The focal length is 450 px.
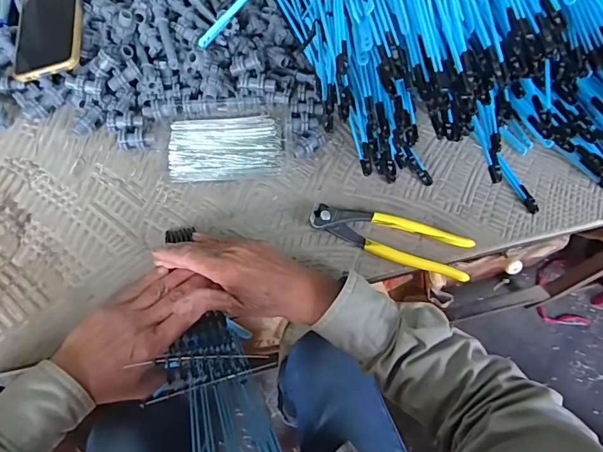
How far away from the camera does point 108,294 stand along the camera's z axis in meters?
0.441

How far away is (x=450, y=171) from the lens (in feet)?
1.687

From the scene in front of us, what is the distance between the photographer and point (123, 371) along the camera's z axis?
39.5 centimetres

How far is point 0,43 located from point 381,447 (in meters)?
0.652

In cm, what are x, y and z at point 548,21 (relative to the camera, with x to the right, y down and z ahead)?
(20.9, -17.2, 38.4)

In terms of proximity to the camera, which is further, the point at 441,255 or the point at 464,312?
the point at 464,312

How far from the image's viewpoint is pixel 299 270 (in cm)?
41.7

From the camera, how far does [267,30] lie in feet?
1.826

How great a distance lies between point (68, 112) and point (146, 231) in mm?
182

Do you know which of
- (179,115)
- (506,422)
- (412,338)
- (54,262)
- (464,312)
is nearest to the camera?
(506,422)

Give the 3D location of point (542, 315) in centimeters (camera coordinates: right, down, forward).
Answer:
(62.1, 23.2, 117.3)

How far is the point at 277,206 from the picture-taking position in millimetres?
485

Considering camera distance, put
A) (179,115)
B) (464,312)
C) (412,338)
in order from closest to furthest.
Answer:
(412,338)
(179,115)
(464,312)

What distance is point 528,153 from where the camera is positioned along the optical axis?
52.3cm

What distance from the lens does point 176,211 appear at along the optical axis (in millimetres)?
480

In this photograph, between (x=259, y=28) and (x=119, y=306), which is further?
(x=259, y=28)

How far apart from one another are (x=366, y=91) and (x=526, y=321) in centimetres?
97.3

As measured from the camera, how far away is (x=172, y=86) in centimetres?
52.2

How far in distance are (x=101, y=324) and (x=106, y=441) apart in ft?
0.839

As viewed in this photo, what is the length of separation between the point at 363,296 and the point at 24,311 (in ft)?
1.042

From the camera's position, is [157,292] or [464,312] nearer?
[157,292]

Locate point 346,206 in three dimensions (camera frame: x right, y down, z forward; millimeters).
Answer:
(49, -22, 491)

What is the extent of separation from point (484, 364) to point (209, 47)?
17.10 inches
